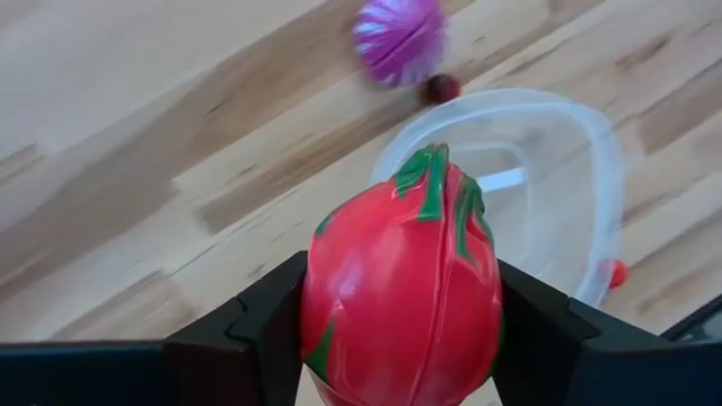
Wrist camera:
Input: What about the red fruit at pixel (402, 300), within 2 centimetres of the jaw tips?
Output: no
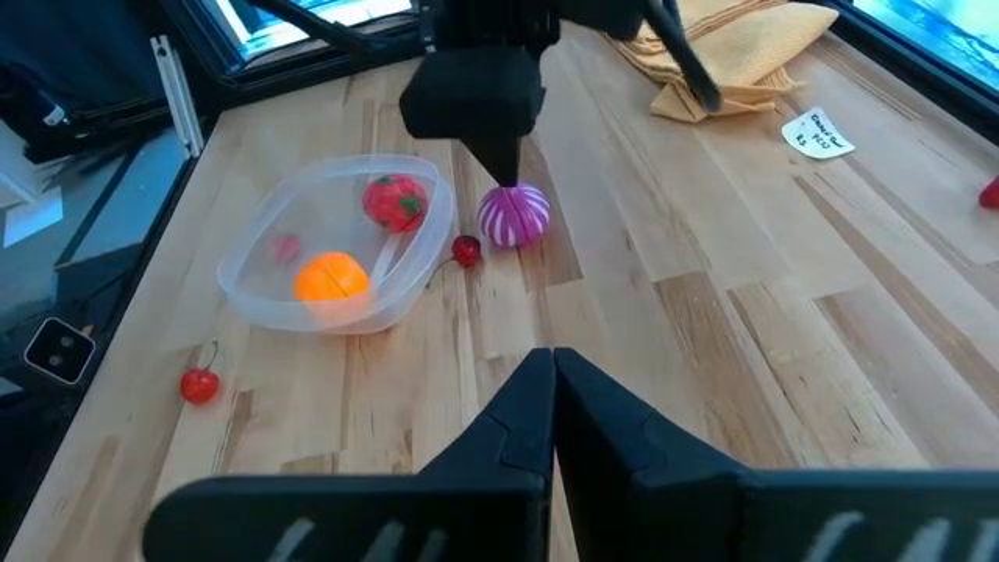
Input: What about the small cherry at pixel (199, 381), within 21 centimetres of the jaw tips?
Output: no
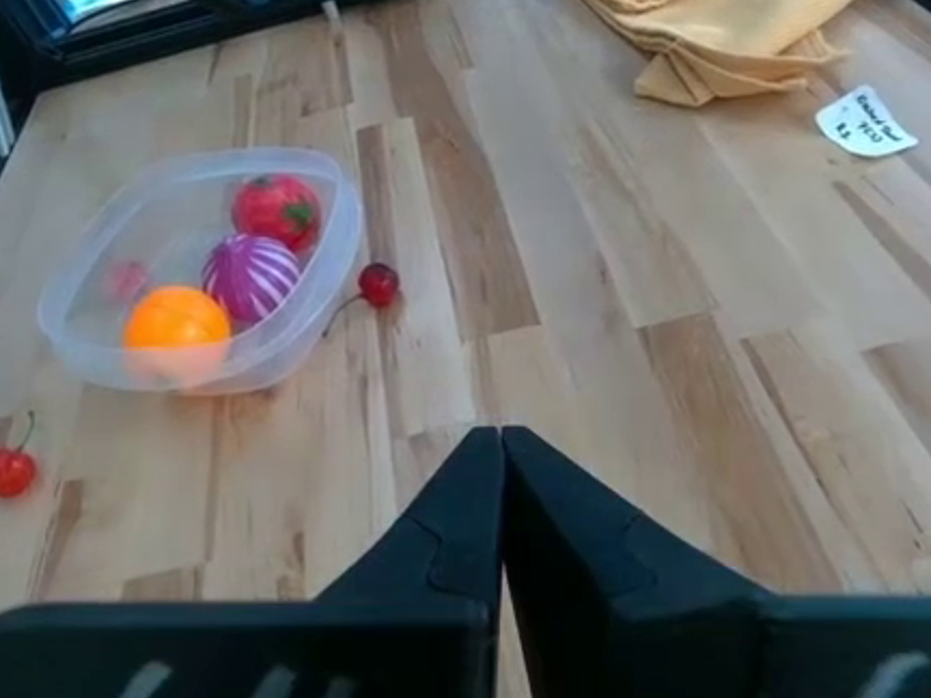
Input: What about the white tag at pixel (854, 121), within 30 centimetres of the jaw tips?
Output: no
